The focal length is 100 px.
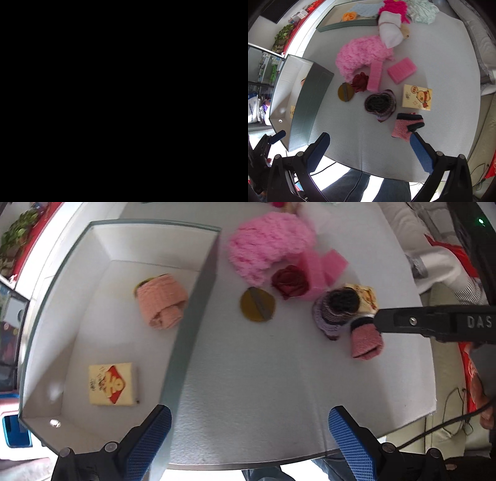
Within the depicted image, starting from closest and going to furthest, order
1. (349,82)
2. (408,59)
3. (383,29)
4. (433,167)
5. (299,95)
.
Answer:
1. (433,167)
2. (383,29)
3. (299,95)
4. (408,59)
5. (349,82)

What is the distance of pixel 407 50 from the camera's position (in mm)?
232

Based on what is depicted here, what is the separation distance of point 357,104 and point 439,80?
0.802 feet

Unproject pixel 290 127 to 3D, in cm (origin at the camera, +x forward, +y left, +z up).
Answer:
(31.2, 35.7, -9.8)

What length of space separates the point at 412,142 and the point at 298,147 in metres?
0.351

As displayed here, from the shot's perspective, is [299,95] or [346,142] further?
[346,142]

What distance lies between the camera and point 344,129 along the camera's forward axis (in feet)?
0.866

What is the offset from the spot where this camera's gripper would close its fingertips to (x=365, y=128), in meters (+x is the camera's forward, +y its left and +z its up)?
(0.123, 0.013, -0.022)

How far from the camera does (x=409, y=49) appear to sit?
0.231 metres

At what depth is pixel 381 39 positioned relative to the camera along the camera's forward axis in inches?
6.94

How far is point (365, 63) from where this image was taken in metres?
0.208

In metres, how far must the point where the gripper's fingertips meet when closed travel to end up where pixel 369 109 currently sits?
0.067

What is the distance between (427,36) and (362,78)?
27.5 cm

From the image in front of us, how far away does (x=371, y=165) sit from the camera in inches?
9.59

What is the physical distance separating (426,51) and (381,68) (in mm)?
170

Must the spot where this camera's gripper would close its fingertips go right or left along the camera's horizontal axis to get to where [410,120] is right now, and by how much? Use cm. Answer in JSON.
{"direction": "right", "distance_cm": 8.8}

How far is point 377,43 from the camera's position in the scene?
0.194 meters

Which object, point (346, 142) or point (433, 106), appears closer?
point (433, 106)

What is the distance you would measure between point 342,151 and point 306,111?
16.1 cm

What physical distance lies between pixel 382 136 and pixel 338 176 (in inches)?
44.09

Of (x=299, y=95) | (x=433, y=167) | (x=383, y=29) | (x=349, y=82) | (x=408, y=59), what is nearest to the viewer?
(x=433, y=167)

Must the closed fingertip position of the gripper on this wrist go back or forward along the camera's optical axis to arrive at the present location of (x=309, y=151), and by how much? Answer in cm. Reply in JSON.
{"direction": "back", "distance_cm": 6.3}

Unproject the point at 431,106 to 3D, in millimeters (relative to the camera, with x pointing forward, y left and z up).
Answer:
(216, -166, 1)

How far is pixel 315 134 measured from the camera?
28.8 cm

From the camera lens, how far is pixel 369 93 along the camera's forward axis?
0.827ft

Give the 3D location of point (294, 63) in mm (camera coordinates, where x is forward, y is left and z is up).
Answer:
(276, 312, 179)

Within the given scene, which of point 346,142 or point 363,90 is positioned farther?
point 346,142
